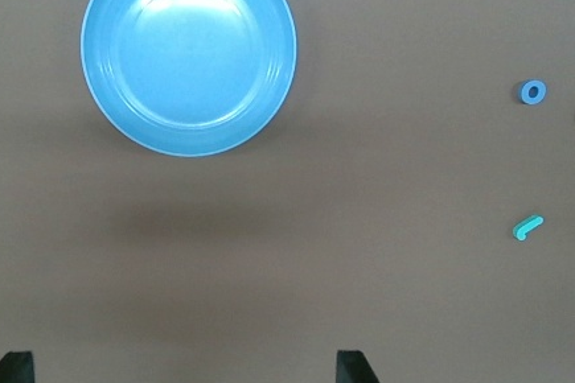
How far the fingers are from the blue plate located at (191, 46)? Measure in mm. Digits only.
368

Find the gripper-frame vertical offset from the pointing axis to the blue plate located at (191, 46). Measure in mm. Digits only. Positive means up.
149

